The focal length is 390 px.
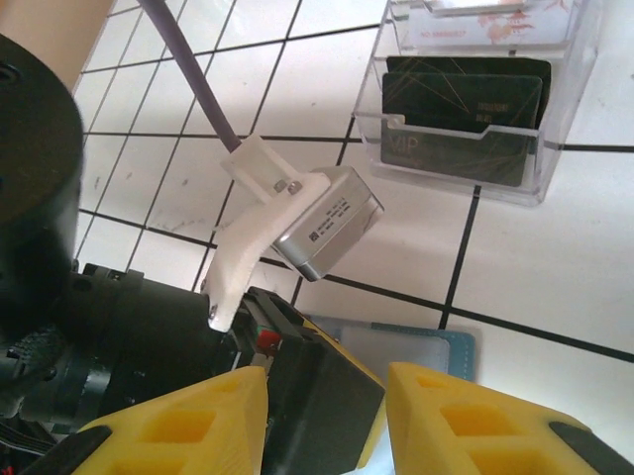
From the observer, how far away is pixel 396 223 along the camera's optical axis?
0.807 ft

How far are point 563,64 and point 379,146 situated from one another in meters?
0.10

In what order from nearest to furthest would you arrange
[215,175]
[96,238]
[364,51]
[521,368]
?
[521,368]
[364,51]
[215,175]
[96,238]

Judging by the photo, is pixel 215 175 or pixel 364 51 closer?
pixel 364 51

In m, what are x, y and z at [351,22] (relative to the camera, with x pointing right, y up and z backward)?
(0.028, 0.181, -0.320)

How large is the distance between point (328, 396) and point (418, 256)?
10.9cm

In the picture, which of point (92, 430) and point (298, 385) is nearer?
point (92, 430)

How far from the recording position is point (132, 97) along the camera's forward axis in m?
0.48

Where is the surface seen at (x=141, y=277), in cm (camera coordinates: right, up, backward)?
(-6.9, -1.4, -15.3)

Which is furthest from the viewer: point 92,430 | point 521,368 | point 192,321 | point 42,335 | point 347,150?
point 347,150

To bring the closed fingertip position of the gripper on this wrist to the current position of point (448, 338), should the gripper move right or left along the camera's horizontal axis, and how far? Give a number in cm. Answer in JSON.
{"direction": "right", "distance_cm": 6.6}

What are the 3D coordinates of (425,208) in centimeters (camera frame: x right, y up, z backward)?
(6.6, 2.0, -23.9)

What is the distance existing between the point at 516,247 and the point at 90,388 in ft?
0.66

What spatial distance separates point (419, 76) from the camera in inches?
8.36

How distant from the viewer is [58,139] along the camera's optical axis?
0.08m

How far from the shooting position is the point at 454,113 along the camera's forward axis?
20.8 centimetres

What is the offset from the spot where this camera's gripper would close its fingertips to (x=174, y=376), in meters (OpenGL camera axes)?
(-0.052, -0.013, -0.045)

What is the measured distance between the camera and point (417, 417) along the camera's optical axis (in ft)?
0.22

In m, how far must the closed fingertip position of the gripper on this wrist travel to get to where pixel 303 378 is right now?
0.06

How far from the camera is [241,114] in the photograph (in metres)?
0.36

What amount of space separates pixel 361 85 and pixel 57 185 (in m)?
0.26

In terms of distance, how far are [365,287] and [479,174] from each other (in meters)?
0.09

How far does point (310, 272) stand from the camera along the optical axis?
146mm

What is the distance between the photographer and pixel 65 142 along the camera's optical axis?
0.250ft

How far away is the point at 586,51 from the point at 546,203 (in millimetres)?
87

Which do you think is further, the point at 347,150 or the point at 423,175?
the point at 347,150

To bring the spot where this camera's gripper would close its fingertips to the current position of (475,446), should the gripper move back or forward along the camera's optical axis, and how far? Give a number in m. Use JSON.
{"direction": "back", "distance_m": 0.036}
